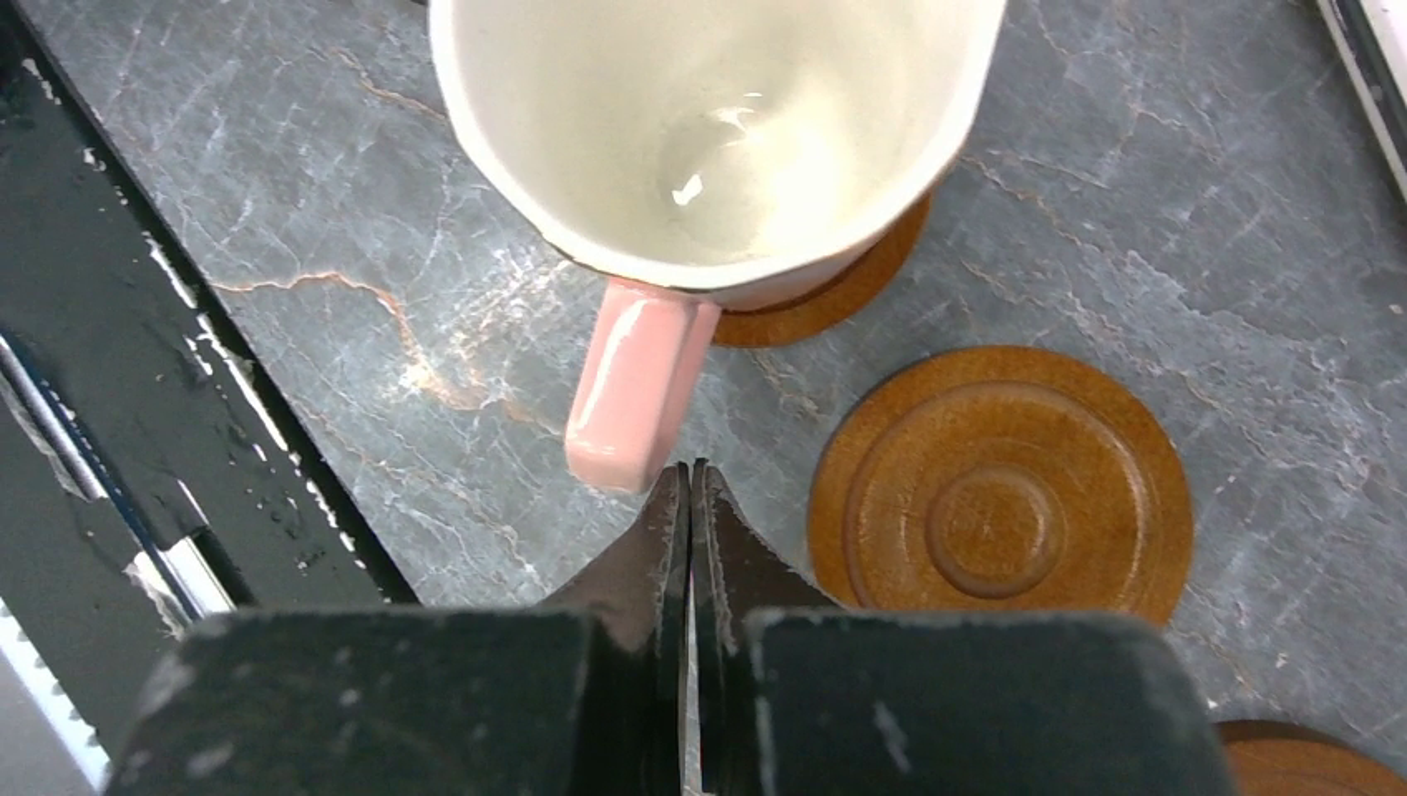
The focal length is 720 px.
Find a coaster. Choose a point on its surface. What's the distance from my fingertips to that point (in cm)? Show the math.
Where the fingertips would meet: at (692, 481), depth ≈ 15.0 cm
Coaster: at (1004, 501), depth ≈ 21.3 cm
Ahead = object depth − fingertip depth = 21.3 − 15.0 = 6.3 cm
Right of the fingertips ≈ 9.2 cm
Down from the fingertips ≈ 1.3 cm
Distance = √(ahead² + right² + down²) = √(6.3² + 9.2² + 1.3²) = 11.2 cm
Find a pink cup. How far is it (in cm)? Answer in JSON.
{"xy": [715, 136], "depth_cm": 20.4}
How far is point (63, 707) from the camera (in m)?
0.245
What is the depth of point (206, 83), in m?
0.233
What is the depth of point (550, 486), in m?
0.231
